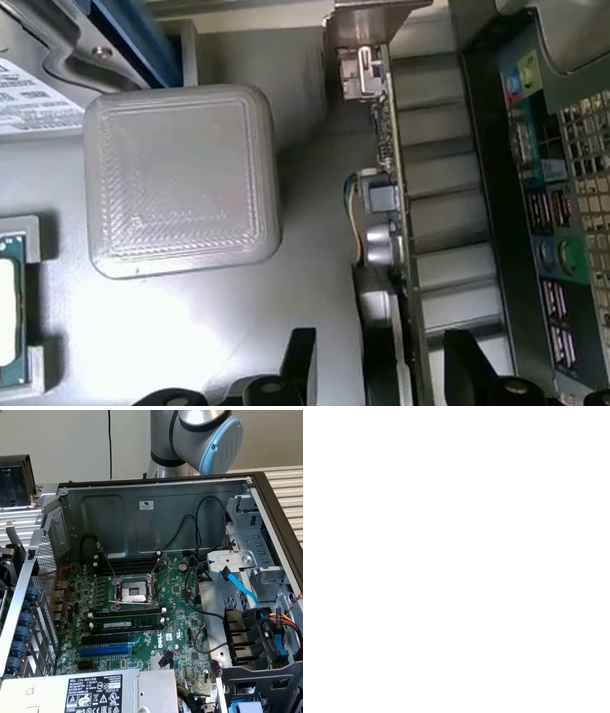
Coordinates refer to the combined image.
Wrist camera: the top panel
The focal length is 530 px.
Q1. Planning a pinch grasp: is the grey square block at 185,181 narrower than the 5.1cm finger gap? Write 1 for yes and 0 for no.
A1. 1

Q2. what is distance of the gpu at 383,220 to the camera
In cm, please. Digits only.
A2. 14

Q3. Distance, the grey square block at 185,181 to the gpu at 383,220? In cm, please. Digits only.
A3. 7

Q4. How much distance separates the camera from the grey square block at 185,181? In cm, please. Digits only.
A4. 8

